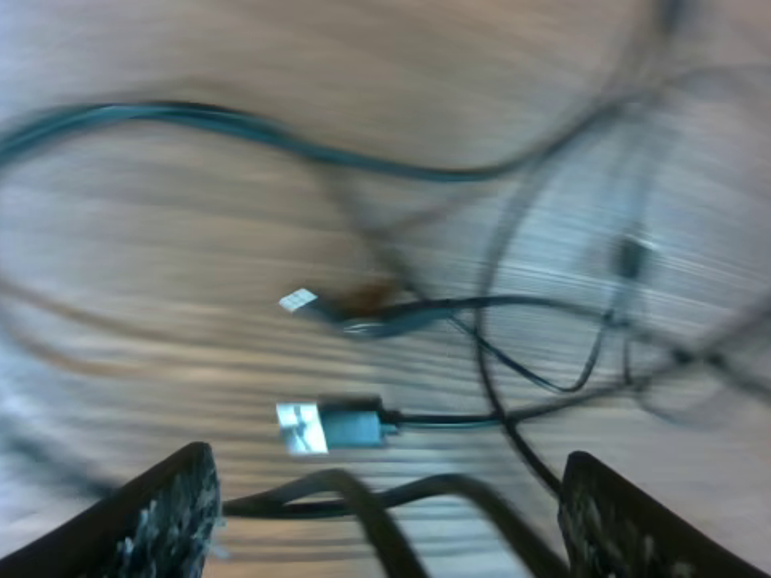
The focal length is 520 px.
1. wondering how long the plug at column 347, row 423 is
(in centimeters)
5.0 centimeters
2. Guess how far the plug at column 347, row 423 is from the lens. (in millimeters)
230 millimeters
